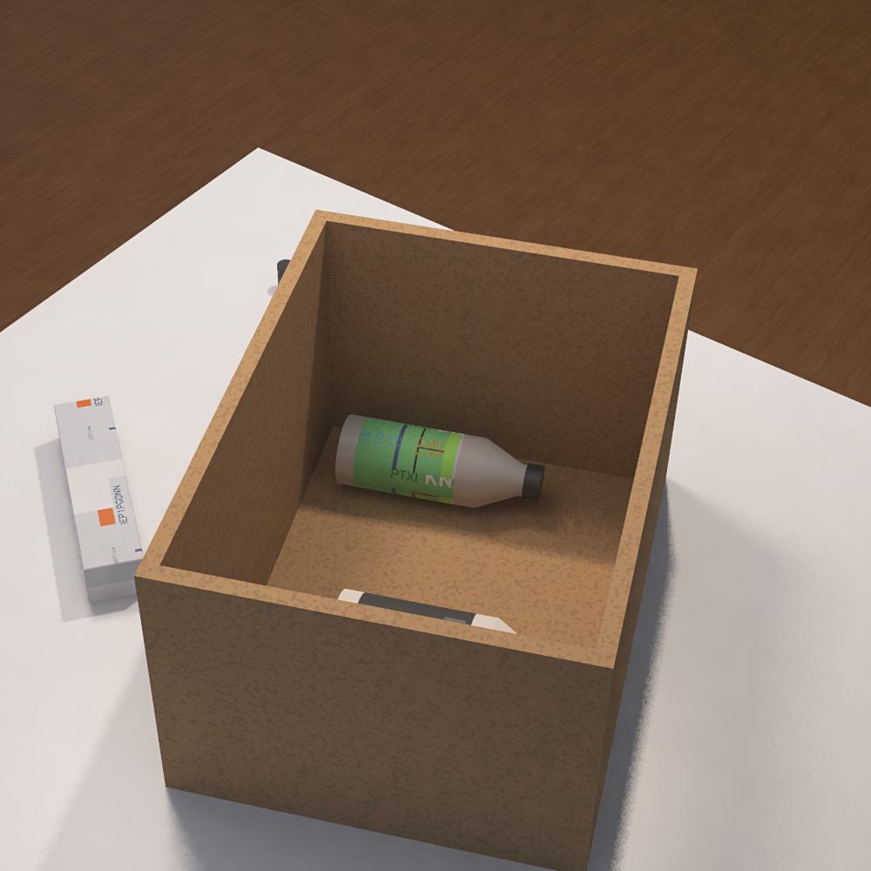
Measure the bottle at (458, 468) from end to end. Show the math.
Physical span ~ 16.7 cm
Edges: (338, 447), (541, 483)
Span in pixels = sqrt((541 - 338)**2 + (483 - 447)**2) = 206 px
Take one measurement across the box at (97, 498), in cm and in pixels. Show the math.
Physical span ~ 4.5 cm
Edges: (72, 503), (129, 493)
Span in pixels = sqrt((129 - 72)**2 + (503 - 493)**2) = 58 px
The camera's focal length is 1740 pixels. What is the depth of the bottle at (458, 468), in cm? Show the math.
Distance from the camera = focal length * physical span / span in pixels = 1740 * 16.7 / 206 = 141.1 cm
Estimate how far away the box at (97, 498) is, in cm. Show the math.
Distance from the camera = focal length * physical span / span in pixels = 1740 * 4.5 / 58 = 135.0 cm
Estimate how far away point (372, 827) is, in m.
1.200
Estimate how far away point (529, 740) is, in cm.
109.4
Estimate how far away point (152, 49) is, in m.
3.497
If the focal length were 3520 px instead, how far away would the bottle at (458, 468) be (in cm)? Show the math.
Distance from the camera = focal length * physical span / span in pixels = 3520 * 16.7 / 206 = 285.4 cm
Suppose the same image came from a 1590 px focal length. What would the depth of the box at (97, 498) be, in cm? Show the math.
Distance from the camera = focal length * physical span / span in pixels = 1590 * 4.5 / 58 = 123.4 cm
